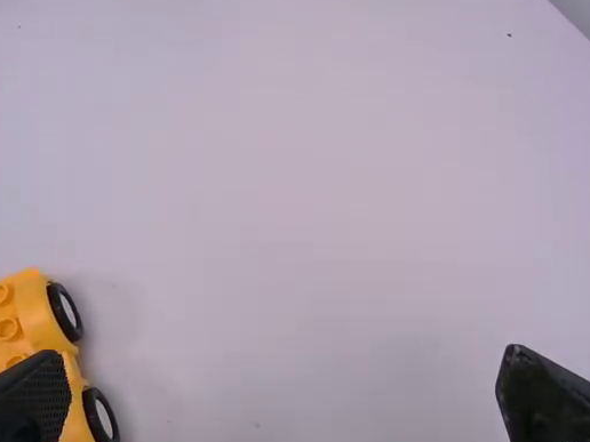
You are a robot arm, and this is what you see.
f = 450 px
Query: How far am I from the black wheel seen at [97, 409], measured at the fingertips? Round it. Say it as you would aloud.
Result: Eleven centimetres.
